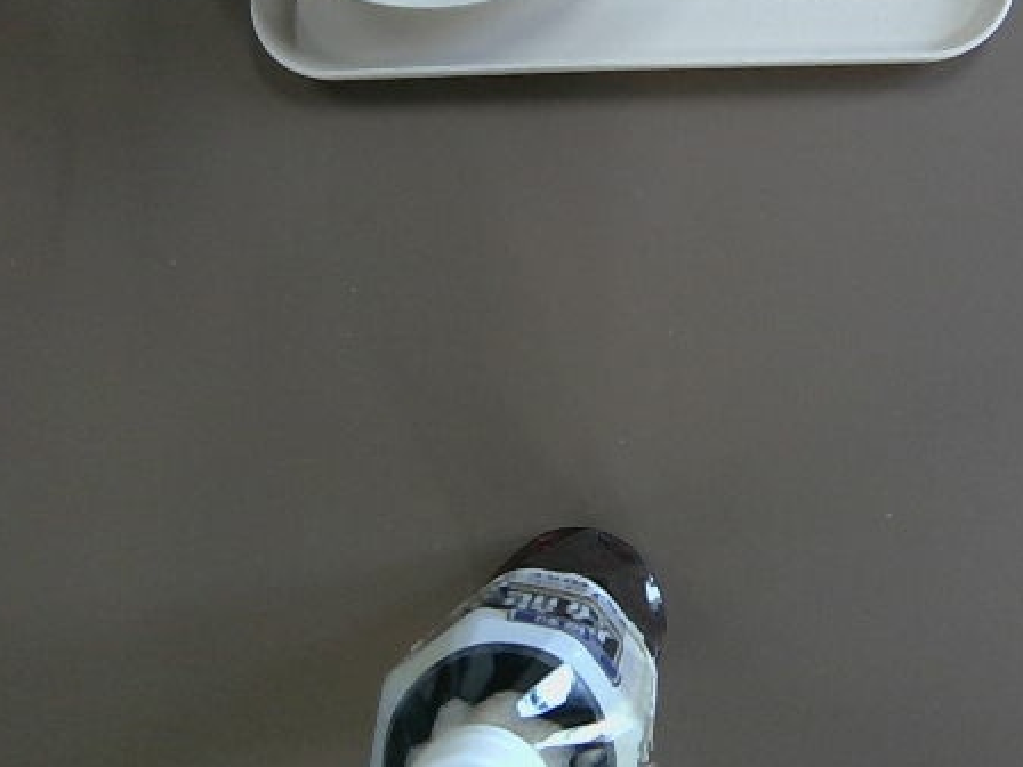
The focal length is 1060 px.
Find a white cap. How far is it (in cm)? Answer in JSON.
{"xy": [482, 754], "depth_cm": 19.4}
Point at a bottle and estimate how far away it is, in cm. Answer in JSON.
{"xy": [533, 690], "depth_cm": 21.9}
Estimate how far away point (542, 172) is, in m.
0.428
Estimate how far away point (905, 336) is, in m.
0.406
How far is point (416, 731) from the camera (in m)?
0.219
